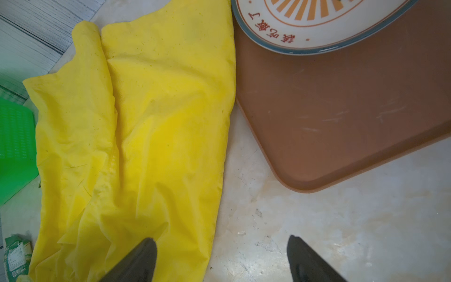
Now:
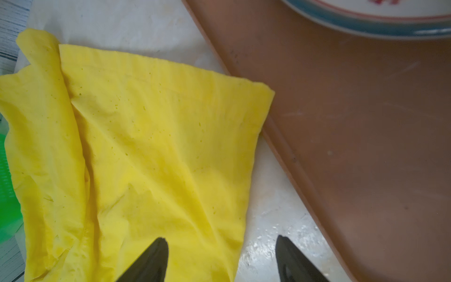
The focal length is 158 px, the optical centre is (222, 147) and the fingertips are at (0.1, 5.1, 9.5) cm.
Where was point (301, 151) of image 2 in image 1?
[255, 112]
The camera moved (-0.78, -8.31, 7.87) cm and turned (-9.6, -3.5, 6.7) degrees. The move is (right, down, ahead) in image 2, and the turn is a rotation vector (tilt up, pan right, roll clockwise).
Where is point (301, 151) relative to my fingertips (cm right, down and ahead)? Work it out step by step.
Same point in image 1: (255, 112)
Lens distortion: small
Without the rotation = (255, 112) rotated by (9.6, 3.5, -6.7) degrees = (261, 78)
Disparity in y = 78 - 151 = -73 px
Pixels from centre = 78 - 147 = -69 px
Depth = (focal length × move down - pixels from centre × move ahead) / disparity = (158 × (-8.31) - (-69) × 7.87) / (-73) = (-1312.98 - (-543.03)) / (-73) = -769.95 / (-73) = 10.5 cm
Right of the camera = (x - centre x) × depth / focal length = (301 - 222) × 10.5 / 158 = 5.2 cm
Down from the camera = (y - centre y) × depth / focal length = (151 - 147) × 10.5 / 158 = 0.3 cm
From the fingertips = (right, down, depth) - fingertips = (5.2, 0.3, 10.5) - (0.1, 5.1, 9.5) = (5.1, -4.8, 1.0) cm
Would closing now pinch that exact spot? no
